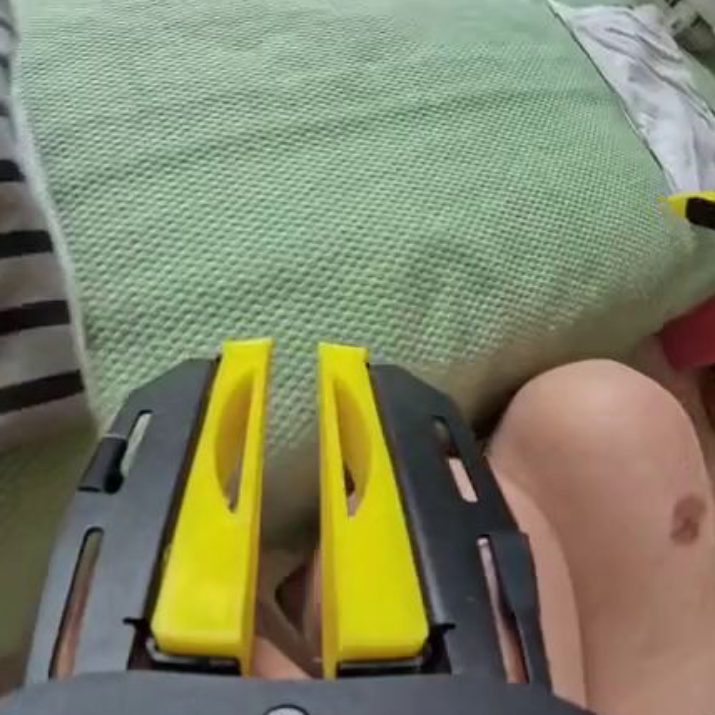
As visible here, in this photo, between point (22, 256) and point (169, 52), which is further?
point (169, 52)

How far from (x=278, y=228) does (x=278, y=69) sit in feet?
0.496

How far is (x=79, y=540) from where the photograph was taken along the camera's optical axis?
6.6 cm

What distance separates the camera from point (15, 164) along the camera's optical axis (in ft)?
0.519

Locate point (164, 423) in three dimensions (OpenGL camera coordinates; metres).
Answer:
(-0.039, -0.013, -0.090)

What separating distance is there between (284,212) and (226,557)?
235 millimetres

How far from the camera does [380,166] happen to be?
0.305m

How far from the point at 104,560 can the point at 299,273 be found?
8.38 inches

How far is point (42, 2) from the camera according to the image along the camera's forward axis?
275 millimetres

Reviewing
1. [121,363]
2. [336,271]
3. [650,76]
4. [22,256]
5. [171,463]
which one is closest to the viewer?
[171,463]

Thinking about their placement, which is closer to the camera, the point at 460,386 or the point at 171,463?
the point at 171,463

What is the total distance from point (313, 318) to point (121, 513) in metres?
0.191

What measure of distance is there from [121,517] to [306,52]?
0.376 meters

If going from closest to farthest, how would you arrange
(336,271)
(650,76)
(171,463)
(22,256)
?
(171,463), (22,256), (336,271), (650,76)

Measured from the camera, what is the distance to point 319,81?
32.1 cm

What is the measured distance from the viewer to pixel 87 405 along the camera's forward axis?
0.609ft

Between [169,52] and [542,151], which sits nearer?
[169,52]

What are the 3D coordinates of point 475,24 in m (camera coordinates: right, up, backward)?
(0.132, 0.345, -0.416)

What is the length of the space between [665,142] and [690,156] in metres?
0.042

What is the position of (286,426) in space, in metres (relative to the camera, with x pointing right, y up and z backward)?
(-0.035, -0.034, -0.229)

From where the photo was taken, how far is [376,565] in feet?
0.238

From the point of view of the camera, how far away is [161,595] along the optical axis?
0.062 m

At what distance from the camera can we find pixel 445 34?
15.43 inches
